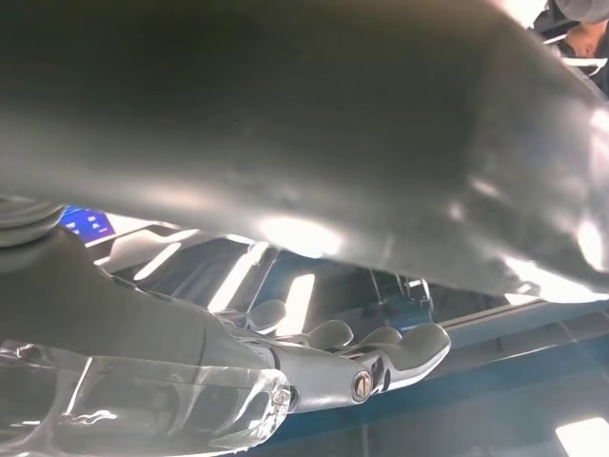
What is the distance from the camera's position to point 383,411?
2.310 m

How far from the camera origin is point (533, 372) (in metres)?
2.105

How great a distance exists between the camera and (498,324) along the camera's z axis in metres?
2.262

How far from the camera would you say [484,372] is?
87.23 inches

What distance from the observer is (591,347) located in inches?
81.35

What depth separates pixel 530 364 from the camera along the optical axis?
2.135 m

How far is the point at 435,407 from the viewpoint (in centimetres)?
220.1
